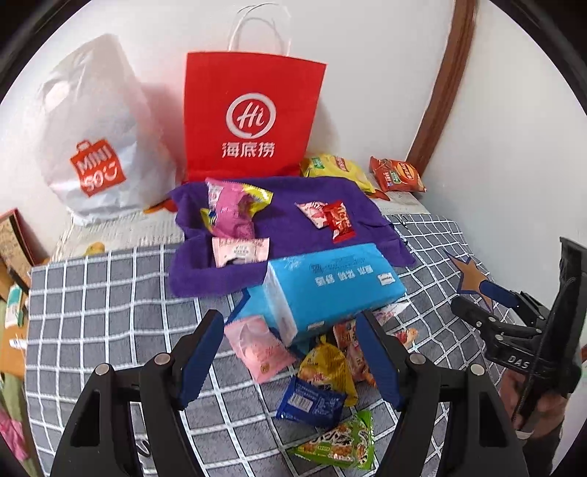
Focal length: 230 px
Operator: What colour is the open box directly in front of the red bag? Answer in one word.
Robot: Purple
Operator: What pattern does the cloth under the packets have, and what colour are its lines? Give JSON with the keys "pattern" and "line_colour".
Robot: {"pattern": "checked", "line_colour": "white"}
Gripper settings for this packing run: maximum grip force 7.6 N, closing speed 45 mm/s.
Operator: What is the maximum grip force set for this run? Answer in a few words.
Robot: 7.6 N
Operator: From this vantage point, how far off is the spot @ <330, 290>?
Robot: 23.1 cm.
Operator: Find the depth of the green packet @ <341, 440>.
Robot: 13.9 cm.
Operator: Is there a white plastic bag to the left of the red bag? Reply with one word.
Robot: Yes
